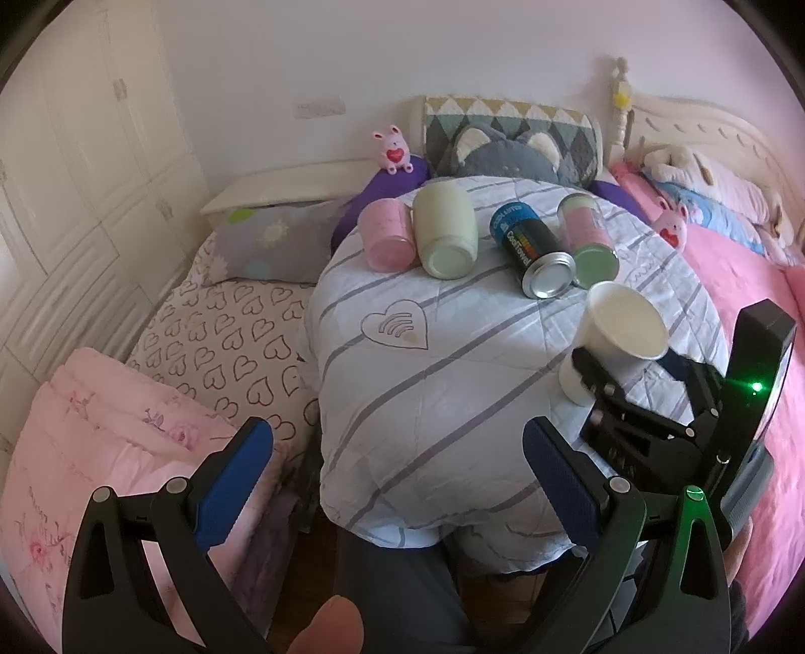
How wide is the pink cup at pixel (384, 223), so I know how far to open the claw? Give it in cm. Just the number.
5.6
Could you estimate how far the white paper cup at pixel (622, 328) is from the camera? Give it in cm. Just the number.
17.7
What depth does the camera see the striped cloth at? Give it in cm. Just the number.
25.9
